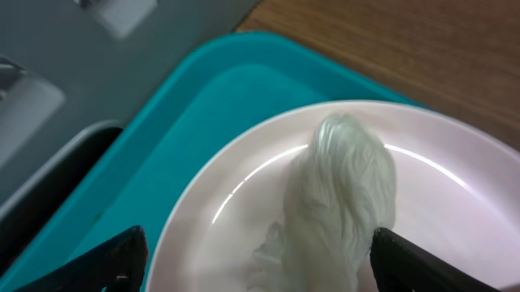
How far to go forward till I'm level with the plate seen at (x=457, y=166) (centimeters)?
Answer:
~3.8 centimeters
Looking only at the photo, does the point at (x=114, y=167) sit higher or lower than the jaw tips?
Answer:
higher
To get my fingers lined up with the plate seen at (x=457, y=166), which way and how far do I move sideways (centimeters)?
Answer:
right: 9.5 centimeters
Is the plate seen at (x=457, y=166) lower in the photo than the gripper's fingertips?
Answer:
no
